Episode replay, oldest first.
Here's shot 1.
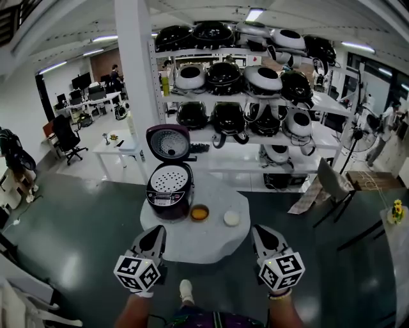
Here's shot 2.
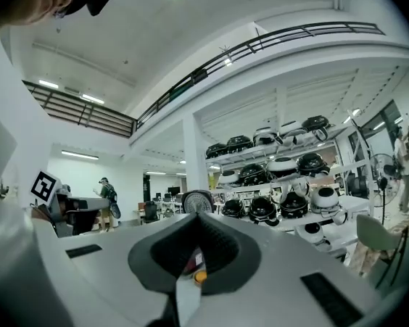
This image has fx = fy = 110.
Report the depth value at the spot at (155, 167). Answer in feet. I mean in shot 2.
From the lens, the spot at (155, 167) is about 18.7ft away.
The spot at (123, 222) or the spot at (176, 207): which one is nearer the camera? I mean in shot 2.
The spot at (123, 222) and the spot at (176, 207) differ in depth, and the closer of them is the spot at (123, 222).
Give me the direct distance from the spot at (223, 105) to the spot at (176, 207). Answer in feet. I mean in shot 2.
Taking depth into account, the spot at (223, 105) and the spot at (176, 207) are 19.7ft apart.
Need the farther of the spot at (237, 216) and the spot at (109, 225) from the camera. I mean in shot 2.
Out of the spot at (237, 216) and the spot at (109, 225), the one further from the camera is the spot at (109, 225).
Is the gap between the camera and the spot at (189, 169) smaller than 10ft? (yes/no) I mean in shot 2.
Yes
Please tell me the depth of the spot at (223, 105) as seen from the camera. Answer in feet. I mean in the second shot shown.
The distance from the camera to the spot at (223, 105) is 5.1ft.
